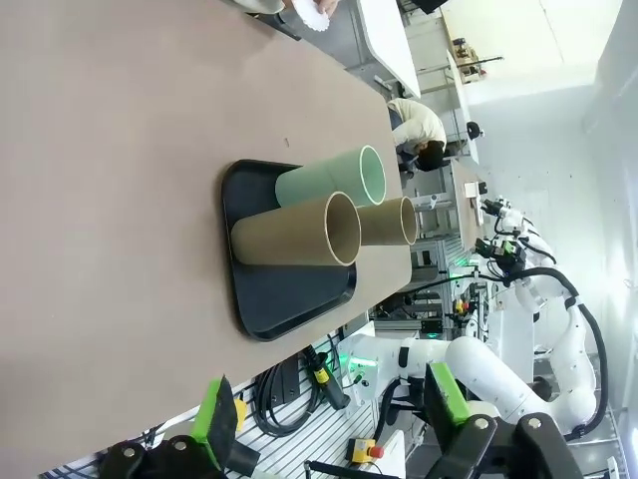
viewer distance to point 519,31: 3.942 m
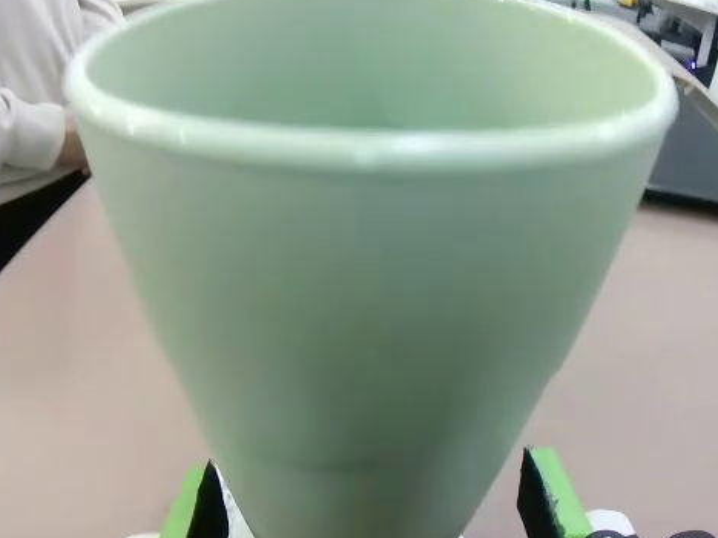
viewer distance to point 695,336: 0.249 m
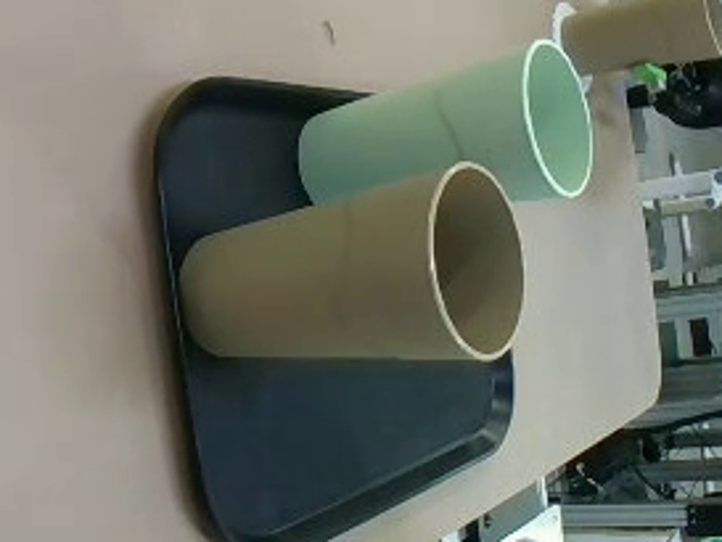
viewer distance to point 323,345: 0.434 m
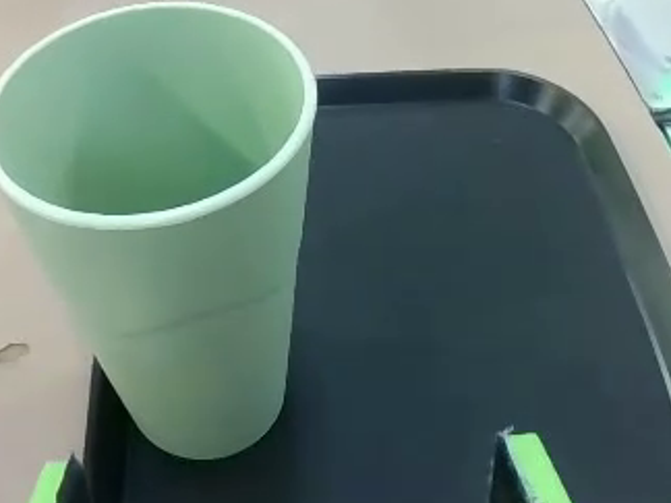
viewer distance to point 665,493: 0.280 m
